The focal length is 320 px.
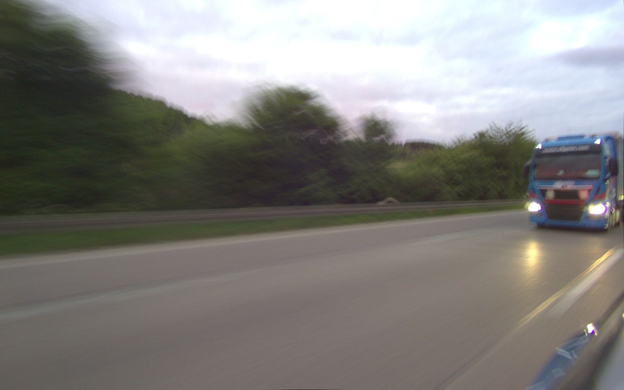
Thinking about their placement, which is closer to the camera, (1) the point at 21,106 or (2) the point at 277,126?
(1) the point at 21,106

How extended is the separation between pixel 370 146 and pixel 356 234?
1242cm

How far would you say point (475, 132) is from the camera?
36.1 meters

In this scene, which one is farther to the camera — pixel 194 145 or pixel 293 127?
pixel 293 127

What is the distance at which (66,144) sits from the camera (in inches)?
434

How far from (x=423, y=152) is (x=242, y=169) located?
2058 centimetres

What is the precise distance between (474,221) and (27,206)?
18642 mm

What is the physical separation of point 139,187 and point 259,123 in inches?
242

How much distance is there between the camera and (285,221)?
11.9 meters

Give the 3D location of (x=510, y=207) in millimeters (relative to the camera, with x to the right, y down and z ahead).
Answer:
(16569, 1273, 26447)

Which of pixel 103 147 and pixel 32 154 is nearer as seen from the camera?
pixel 32 154

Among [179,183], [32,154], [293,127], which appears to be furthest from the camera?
[293,127]

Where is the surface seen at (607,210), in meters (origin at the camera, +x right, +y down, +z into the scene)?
(10.91, 0.68, 11.73)

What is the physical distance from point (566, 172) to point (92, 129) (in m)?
18.0

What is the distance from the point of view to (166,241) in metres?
8.90

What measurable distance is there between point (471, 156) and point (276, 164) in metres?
21.7

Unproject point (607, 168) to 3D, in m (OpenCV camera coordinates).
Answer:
(10.94, -0.80, 11.76)

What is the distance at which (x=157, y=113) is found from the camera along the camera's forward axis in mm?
14221

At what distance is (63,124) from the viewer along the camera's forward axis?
433 inches

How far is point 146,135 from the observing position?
13.6m

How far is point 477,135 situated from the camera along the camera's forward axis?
3703 centimetres

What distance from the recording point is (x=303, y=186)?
1909 centimetres

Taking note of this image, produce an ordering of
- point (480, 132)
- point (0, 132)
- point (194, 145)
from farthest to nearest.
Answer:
point (480, 132) > point (194, 145) > point (0, 132)
